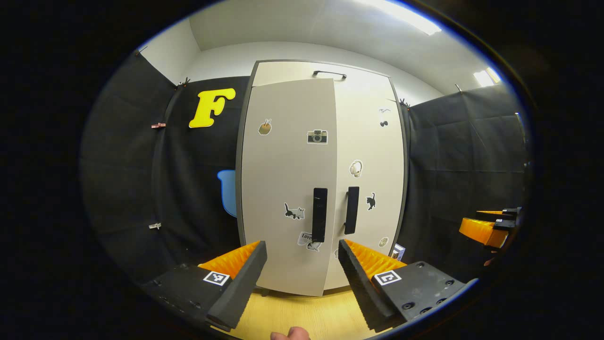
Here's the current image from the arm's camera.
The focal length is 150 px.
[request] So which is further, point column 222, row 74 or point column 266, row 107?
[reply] point column 222, row 74
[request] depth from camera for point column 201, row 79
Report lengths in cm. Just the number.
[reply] 74.7
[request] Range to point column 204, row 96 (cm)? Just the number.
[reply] 74.9
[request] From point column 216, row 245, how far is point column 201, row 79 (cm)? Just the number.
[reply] 136.3
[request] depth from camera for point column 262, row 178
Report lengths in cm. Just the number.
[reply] 36.1
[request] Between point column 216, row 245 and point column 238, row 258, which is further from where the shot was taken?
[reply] point column 216, row 245
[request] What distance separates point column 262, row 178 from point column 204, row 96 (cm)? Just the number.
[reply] 91.2
